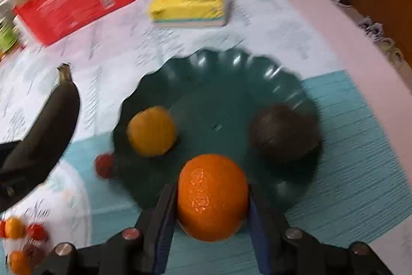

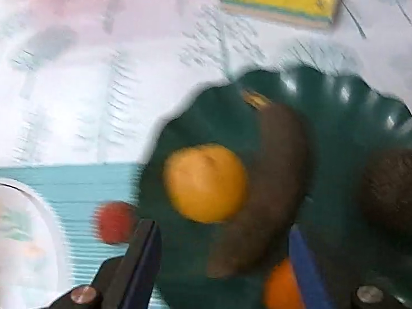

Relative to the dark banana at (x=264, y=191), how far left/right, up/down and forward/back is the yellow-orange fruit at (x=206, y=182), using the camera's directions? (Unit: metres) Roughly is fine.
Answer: Left: 0.04 m, up: 0.01 m and back: 0.01 m.
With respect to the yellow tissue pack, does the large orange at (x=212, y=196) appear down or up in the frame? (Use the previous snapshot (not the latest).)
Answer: Down.
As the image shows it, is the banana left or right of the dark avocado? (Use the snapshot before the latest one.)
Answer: Left.
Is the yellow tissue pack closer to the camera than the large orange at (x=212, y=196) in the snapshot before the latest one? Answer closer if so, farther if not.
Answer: Farther.
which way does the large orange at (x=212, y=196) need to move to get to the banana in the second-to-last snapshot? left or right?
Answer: Left.
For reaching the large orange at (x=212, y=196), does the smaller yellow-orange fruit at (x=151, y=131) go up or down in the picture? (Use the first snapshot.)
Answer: Down.
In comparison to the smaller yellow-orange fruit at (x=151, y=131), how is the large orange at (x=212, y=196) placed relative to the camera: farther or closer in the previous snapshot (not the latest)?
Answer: Closer.
